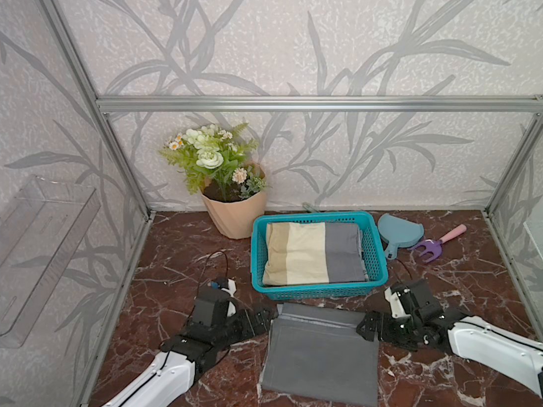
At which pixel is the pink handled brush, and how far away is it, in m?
(460, 229), 1.166 m
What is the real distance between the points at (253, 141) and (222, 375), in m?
0.654
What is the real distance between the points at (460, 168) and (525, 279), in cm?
39.4
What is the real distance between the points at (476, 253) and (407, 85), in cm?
54.4
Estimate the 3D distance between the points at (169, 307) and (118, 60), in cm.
63.9
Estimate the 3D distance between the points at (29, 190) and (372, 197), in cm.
94.2
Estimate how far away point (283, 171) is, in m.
1.166
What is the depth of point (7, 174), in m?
0.705
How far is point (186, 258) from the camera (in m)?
1.107
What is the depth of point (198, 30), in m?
0.847
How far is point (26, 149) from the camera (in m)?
0.753
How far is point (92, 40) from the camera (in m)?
0.855
